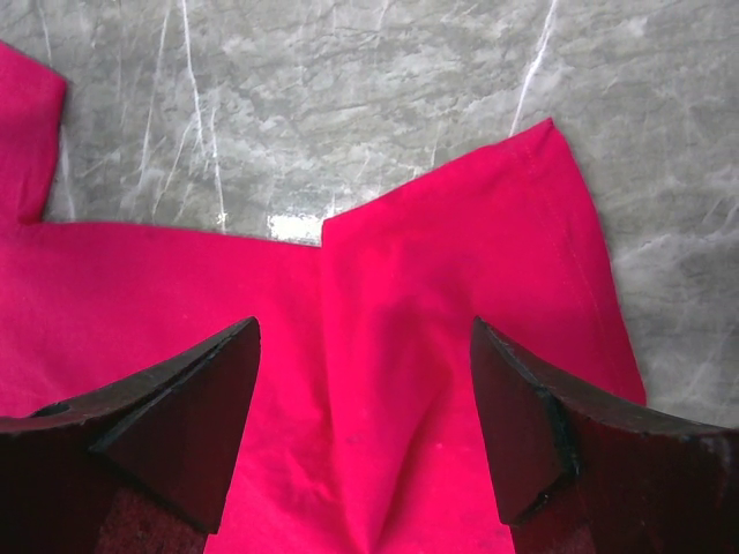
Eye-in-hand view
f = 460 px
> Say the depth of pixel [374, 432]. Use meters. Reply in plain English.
Measured from the camera, pixel [374, 432] is 0.215 m away.
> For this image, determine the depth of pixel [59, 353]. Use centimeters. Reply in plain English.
The depth of pixel [59, 353] is 28.6 cm.
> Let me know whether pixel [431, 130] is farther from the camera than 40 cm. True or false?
false
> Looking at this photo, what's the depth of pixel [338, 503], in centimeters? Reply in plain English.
The distance between the lens and pixel [338, 503] is 23.3 cm.
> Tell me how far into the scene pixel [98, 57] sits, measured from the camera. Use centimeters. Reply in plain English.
The distance between the lens and pixel [98, 57] is 26.6 cm.
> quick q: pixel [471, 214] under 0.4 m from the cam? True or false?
true
